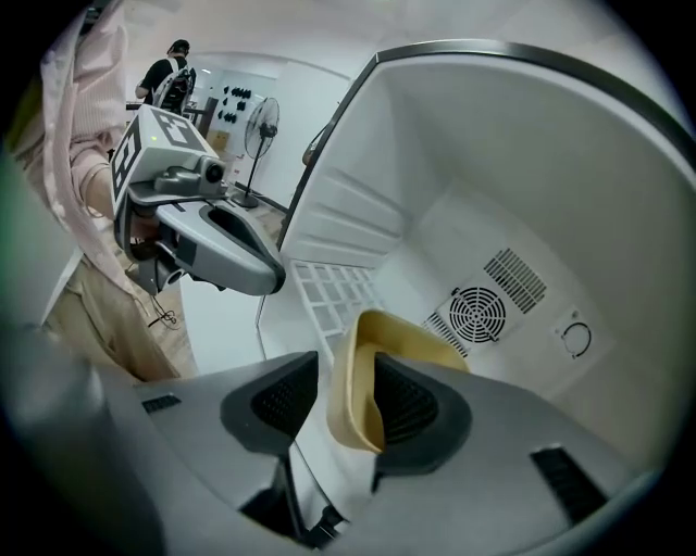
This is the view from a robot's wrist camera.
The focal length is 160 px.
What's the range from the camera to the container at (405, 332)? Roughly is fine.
6 inches.
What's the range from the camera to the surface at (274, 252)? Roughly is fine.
5 inches.
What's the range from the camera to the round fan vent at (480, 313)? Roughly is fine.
8 inches.
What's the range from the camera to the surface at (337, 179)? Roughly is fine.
6 inches.
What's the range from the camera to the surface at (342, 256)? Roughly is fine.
10 inches.
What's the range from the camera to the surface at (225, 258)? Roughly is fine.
4 inches.
